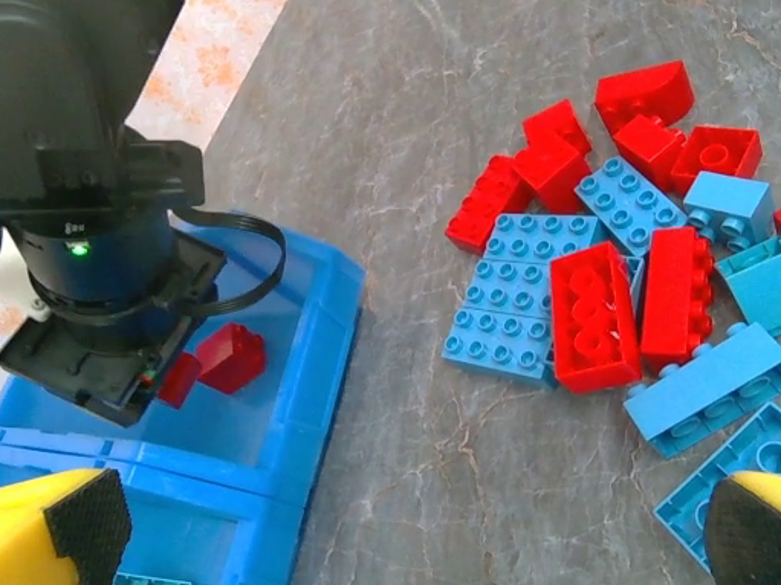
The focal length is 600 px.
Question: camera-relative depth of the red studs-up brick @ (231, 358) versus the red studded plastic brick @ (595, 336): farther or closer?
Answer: farther

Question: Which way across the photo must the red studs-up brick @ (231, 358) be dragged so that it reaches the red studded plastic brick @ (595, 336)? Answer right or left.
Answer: right

